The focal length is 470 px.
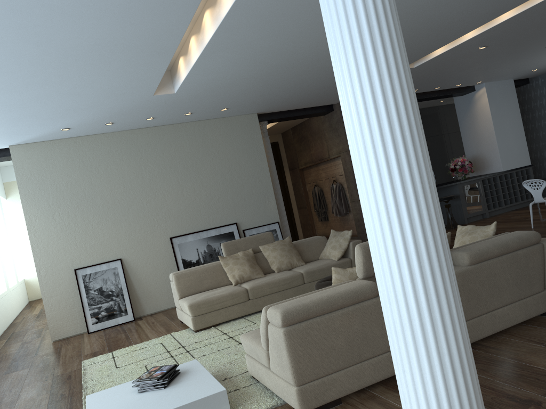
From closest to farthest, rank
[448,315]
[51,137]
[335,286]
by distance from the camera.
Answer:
[448,315]
[335,286]
[51,137]

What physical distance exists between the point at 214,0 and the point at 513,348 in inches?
145

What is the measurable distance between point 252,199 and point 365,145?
291 inches

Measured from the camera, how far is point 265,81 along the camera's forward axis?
21.2 feet

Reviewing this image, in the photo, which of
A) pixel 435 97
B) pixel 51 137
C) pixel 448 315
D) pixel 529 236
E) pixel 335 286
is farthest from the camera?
pixel 435 97

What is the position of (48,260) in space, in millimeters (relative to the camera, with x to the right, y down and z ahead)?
(-3374, 845, 7100)

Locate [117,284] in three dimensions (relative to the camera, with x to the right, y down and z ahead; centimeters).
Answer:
(-242, 125, 737)

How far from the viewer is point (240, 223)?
8294 millimetres

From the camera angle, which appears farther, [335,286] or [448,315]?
[335,286]

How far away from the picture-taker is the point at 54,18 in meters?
3.41

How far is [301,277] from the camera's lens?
6.23 meters

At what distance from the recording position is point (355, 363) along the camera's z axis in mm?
3096

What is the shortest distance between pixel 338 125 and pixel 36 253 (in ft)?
19.3

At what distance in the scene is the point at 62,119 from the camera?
6169mm

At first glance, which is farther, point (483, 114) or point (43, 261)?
point (483, 114)

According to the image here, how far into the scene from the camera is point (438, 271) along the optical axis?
1003 mm

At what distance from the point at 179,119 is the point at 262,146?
1590 mm

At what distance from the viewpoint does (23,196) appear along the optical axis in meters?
7.03

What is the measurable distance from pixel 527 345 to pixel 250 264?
372 centimetres

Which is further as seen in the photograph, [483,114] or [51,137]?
[483,114]

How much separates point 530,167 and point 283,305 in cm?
1018

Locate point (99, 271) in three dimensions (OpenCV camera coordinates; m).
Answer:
(-2.69, 1.04, 7.33)

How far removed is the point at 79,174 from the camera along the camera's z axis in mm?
7356
